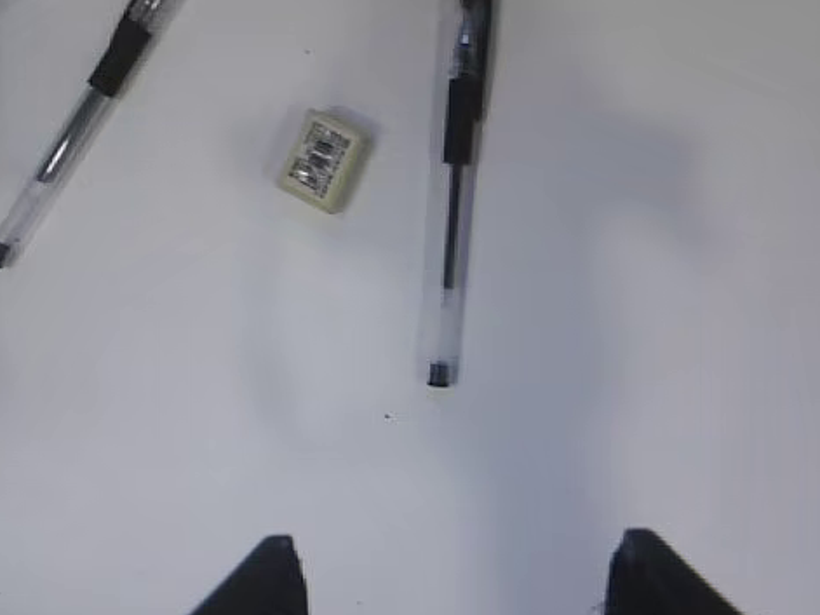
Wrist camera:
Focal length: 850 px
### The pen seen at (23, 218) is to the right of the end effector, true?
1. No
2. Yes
1

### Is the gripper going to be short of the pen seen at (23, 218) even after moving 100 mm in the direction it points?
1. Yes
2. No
1

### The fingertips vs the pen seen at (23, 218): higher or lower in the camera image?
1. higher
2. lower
2

